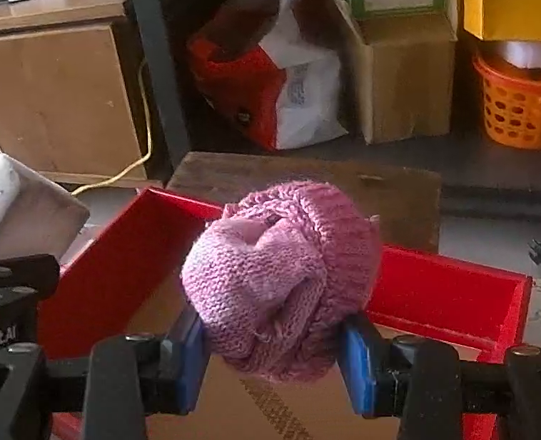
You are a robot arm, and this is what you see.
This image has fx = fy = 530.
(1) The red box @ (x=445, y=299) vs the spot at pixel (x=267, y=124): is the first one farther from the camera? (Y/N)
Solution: N
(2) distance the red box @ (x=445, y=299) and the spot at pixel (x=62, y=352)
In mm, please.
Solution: 253
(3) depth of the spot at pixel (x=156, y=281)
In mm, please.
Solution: 407
